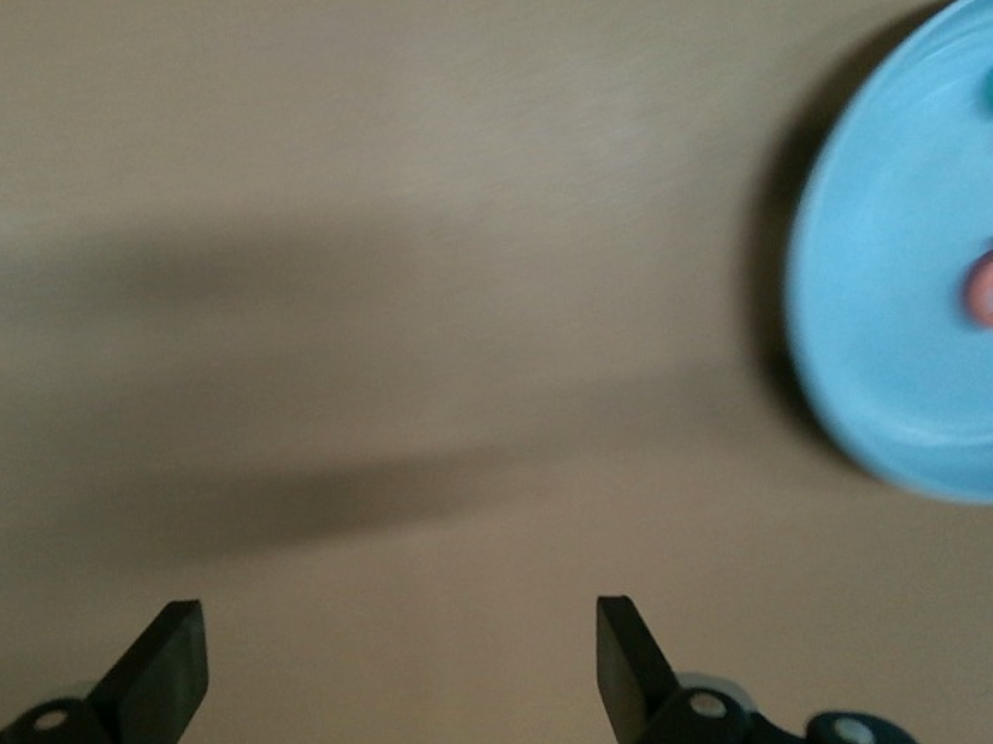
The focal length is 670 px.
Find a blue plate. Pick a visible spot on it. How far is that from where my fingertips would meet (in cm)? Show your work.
Where the fingertips would meet: pixel (402, 607), depth ≈ 16.4 cm
Blue plate: pixel (892, 348), depth ≈ 26.6 cm
Forward = object depth − fingertip depth = 26.6 − 16.4 = 10.2 cm
Right of the fingertips ≈ 19.1 cm
Down from the fingertips ≈ -6.6 cm
Distance = √(forward² + right² + down²) = √(10.2² + 19.1² + (-6.6)²) = 22.6 cm
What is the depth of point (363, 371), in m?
0.26
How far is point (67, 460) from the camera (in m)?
0.25
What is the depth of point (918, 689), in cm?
31.3
